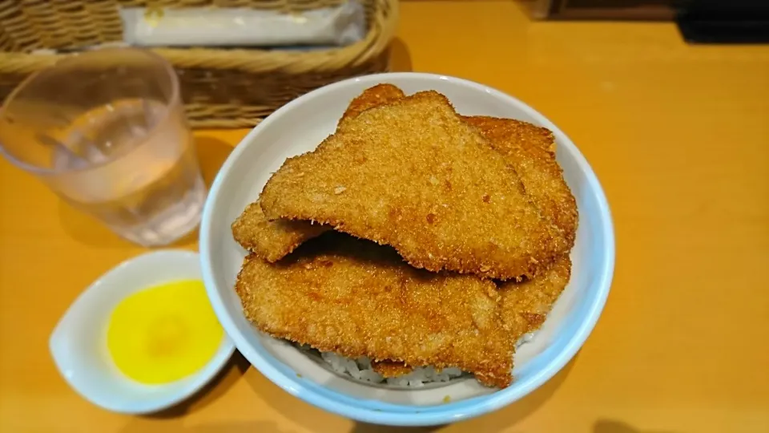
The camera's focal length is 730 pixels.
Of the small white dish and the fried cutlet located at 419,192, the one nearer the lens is the fried cutlet.
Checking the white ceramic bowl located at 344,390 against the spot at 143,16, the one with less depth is the white ceramic bowl located at 344,390.
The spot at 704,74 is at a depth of thirty-nine centimetres.
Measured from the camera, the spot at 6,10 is thirty-six centimetres away.
